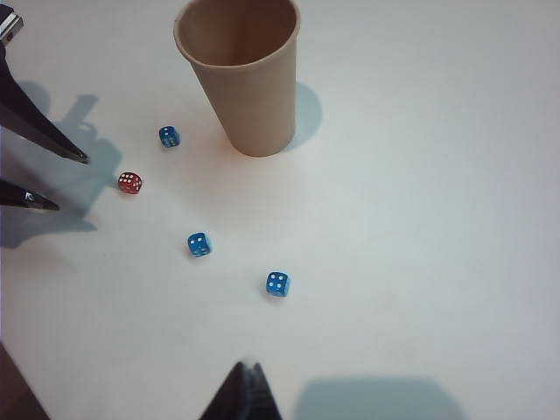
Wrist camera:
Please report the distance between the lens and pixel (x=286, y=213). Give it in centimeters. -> In this image, the depth of pixel (x=286, y=213) is roughly 27.2 centimeters.
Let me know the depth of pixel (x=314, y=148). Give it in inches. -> In this image, the depth of pixel (x=314, y=148) is roughly 11.7 inches.
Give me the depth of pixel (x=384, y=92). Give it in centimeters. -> In camera coordinates, pixel (x=384, y=92) has a depth of 31.7 centimeters.
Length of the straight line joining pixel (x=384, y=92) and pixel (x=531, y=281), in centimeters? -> Taking depth into account, pixel (x=384, y=92) and pixel (x=531, y=281) are 17.2 centimeters apart.
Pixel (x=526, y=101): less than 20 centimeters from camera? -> No.
